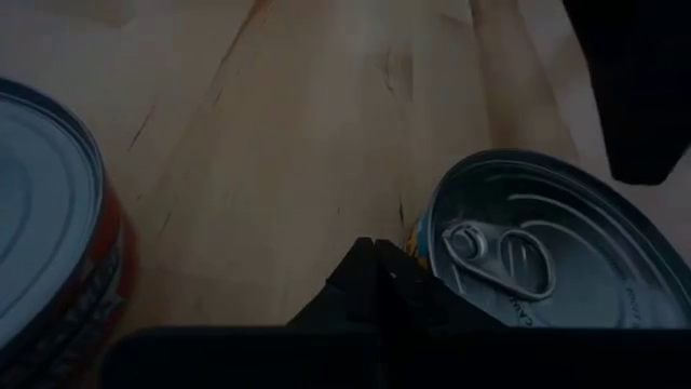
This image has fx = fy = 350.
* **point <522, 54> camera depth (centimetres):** 23.0
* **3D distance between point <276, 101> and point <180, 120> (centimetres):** 4.0
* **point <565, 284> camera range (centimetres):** 10.7
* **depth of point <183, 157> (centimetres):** 12.6
